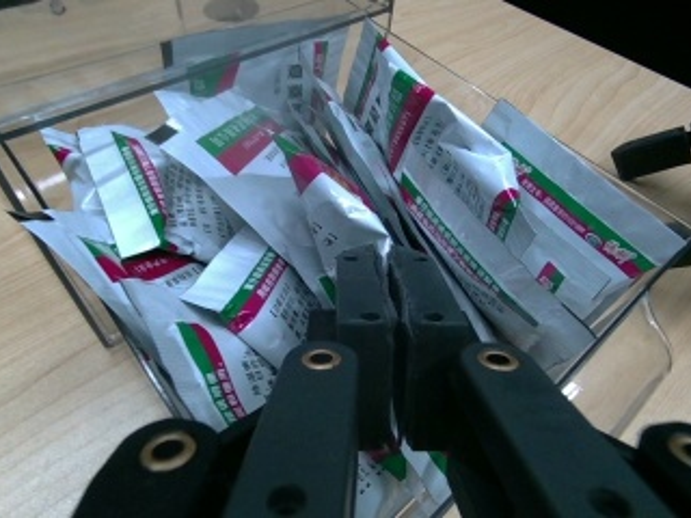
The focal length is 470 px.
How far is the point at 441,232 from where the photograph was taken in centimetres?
13.5

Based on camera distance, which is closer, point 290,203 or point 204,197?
point 290,203

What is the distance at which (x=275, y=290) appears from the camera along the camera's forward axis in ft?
0.387

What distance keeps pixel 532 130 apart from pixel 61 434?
20.3 cm

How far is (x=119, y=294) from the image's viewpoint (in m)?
0.096

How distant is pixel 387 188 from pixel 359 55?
7.4 cm

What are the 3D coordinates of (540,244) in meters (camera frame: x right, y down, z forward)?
(0.061, -0.004, 0.149)

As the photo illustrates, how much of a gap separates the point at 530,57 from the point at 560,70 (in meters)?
0.029

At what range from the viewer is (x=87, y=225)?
11.4 cm

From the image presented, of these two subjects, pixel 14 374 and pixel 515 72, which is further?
pixel 515 72

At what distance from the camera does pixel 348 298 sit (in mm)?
87

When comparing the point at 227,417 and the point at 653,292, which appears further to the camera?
the point at 653,292

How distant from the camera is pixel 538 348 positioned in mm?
126

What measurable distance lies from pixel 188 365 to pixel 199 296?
0.76 inches

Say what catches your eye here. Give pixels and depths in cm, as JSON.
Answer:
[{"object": "box", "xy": [201, 65], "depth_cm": 17.0}]

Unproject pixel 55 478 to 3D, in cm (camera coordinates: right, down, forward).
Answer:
(-10.6, 8.0, 16.7)

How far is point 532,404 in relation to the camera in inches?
2.43

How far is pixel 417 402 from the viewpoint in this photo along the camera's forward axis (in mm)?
80
